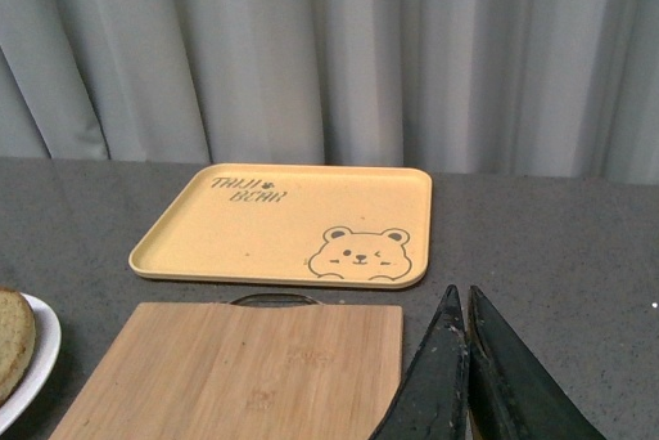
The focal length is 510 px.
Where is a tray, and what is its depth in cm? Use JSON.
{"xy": [244, 223], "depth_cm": 60.4}
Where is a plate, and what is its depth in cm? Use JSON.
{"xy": [48, 337], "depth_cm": 40.5}
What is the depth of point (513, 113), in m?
0.711
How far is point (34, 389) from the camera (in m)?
0.365
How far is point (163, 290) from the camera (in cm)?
50.6
